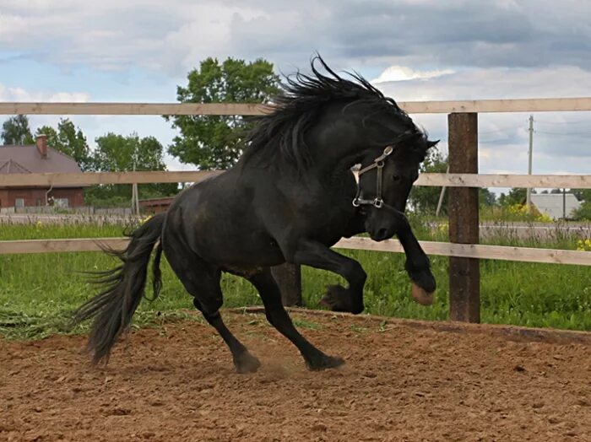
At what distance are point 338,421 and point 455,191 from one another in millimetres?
3520

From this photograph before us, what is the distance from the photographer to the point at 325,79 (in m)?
5.85

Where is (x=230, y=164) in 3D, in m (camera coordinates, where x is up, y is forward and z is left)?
(0.51, 8.77, 0.60)

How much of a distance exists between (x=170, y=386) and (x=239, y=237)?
102cm

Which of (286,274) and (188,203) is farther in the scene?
(286,274)

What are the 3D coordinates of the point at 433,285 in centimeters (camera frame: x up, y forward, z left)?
(-38, 566, -82)

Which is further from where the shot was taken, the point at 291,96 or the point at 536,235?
the point at 536,235

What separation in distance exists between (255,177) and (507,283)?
3.49 metres

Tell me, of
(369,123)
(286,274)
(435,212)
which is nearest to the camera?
(369,123)

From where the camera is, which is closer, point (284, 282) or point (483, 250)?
point (483, 250)

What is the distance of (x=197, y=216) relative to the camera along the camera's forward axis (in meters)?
6.29

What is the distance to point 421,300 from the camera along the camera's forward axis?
570 cm

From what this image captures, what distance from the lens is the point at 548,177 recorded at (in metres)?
7.17

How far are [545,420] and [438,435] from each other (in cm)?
66

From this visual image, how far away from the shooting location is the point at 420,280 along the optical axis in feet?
18.6

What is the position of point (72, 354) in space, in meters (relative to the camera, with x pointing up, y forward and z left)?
(-0.99, 7.06, 1.65)

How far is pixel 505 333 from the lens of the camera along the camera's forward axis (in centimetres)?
741

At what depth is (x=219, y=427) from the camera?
14.9 ft

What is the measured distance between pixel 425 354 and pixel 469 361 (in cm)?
38

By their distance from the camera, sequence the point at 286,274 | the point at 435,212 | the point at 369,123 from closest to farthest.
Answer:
the point at 369,123 < the point at 286,274 < the point at 435,212

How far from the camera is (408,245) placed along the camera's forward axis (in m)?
5.70

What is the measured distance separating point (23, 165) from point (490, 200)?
1038 inches

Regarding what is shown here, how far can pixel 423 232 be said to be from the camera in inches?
390
